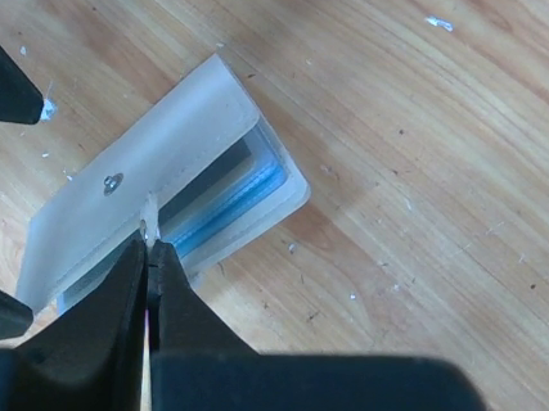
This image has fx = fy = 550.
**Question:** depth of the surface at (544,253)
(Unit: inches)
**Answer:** 8.4

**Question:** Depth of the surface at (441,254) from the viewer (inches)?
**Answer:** 8.5

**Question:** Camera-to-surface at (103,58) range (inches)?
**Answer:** 8.8

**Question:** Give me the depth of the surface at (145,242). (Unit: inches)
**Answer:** 5.5

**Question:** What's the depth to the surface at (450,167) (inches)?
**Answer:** 8.4

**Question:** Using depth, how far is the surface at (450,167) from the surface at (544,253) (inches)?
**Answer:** 1.7

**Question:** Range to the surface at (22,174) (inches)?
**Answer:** 9.1

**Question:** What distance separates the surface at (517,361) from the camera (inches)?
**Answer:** 8.6

